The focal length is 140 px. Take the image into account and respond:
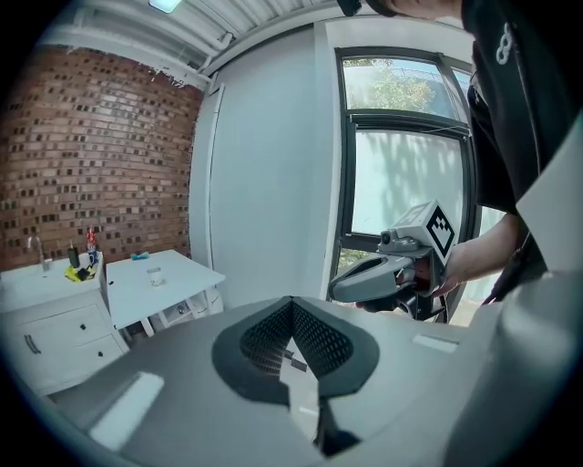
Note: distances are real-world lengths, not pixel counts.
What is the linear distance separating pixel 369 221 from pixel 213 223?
1169 millimetres

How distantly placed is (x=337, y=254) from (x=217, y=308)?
2.853 ft

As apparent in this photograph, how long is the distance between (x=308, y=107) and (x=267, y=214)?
0.677 meters

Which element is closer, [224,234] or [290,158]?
[290,158]

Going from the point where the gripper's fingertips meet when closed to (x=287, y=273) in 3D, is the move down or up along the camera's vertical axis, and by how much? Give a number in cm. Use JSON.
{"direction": "down", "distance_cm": 19.3}

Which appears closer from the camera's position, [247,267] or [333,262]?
[333,262]

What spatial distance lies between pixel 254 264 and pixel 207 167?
89.9 centimetres

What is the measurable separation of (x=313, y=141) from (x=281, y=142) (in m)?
0.194

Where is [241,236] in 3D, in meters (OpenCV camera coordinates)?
(-0.350, 0.034, 0.920)

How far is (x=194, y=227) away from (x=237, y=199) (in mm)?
683

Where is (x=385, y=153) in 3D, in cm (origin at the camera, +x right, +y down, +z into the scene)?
(60.9, -51.1, 73.1)

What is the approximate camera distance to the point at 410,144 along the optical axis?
25.67 inches

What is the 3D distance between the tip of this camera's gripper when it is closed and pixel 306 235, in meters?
0.616

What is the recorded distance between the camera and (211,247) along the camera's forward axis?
3.588 feet

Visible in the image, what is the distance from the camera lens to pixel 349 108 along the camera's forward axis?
745 millimetres

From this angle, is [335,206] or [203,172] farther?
[203,172]

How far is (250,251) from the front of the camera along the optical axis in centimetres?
90.3

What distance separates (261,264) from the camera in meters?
0.874

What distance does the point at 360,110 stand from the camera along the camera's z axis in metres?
0.706

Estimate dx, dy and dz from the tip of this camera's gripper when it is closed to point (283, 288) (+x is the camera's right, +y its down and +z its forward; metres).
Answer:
(-0.063, 0.303, 0.715)

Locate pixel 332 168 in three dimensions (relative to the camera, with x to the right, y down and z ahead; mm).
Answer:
(184, -290, 584)

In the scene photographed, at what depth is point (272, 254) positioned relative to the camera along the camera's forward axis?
2.716ft

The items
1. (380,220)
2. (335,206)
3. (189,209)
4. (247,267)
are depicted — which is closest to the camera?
(335,206)

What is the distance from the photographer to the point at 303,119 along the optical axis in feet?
2.114

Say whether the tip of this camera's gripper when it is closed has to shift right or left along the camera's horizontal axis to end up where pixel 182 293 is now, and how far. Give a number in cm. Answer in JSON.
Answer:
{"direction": "left", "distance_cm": 52.1}

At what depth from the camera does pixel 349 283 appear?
13.0 cm

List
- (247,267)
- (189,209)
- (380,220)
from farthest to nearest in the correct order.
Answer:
(189,209)
(247,267)
(380,220)
